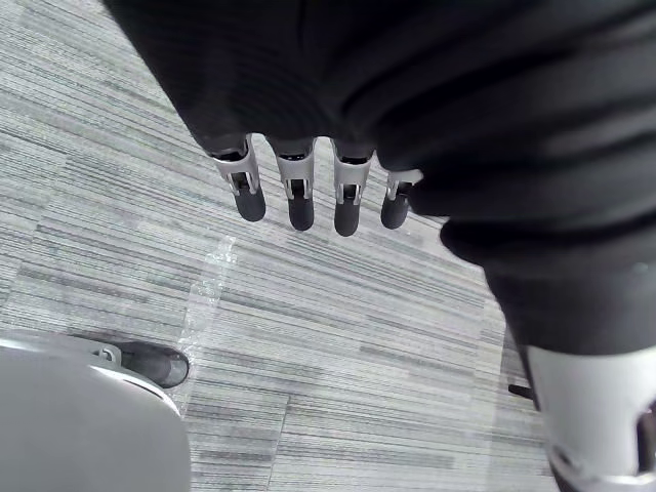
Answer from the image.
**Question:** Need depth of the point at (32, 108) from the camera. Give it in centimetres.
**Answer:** 47.2 centimetres

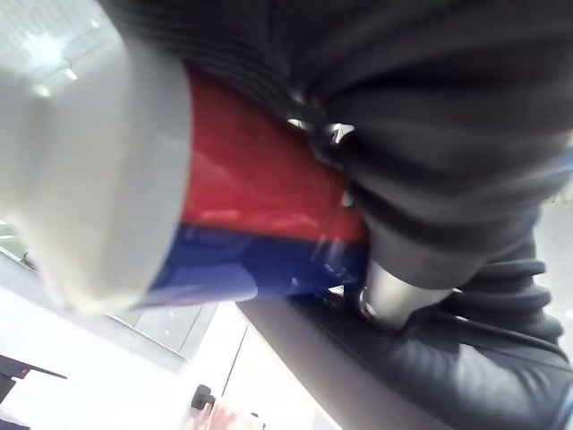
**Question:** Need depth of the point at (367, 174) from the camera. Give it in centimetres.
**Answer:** 6.3 centimetres

